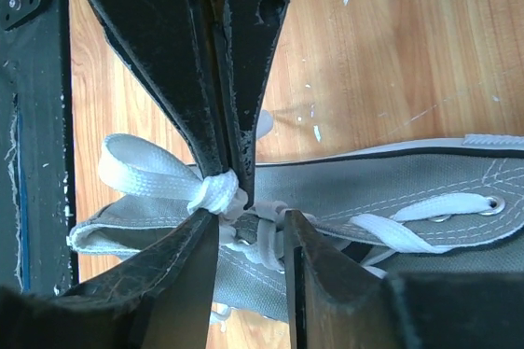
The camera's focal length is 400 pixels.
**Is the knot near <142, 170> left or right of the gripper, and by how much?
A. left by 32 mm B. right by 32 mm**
A

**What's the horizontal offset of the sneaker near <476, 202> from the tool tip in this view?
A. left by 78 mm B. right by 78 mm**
B

